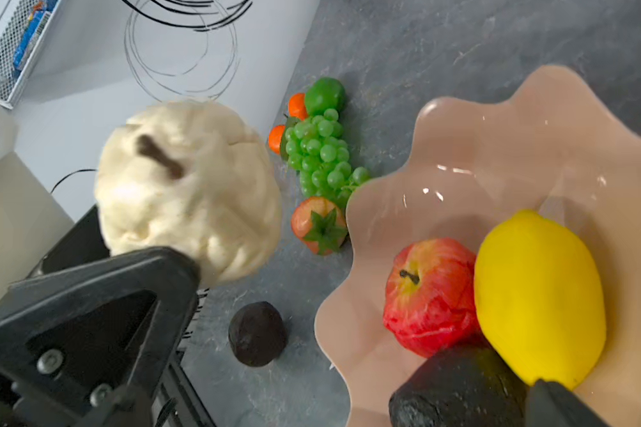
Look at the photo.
**To shift a digital zoom from framing the streaked red plastic apple to framing the dark round fruit at (x=255, y=330), which horizontal direction must the view pan in the image, right or left?**
left

**If someone wrongly assumed the streaked red plastic apple and the dark round fruit at (x=255, y=330) were equally far from the camera, would they overestimate or underestimate how big the streaked red plastic apple is compared with the dark round fruit at (x=255, y=330)?**
overestimate

**Does nudging the dark round fruit at (x=255, y=330) toward the right edge of the picture mean closing in on the streaked red plastic apple sideways?**
yes

**If this photo were printed on thin paper and viewed from the back against a light, which side would the bowl at (x=544, y=152) be on, left or right?**
left

**Suppose a sound pulse were emitted from the camera. Which would it hit later, the streaked red plastic apple or the dark round fruit at (x=255, y=330)?**
the dark round fruit

**If the bowl at (x=544, y=152) were slid sideways to the nearer side edge of the photo, which edge would it reach, left or right?**
right

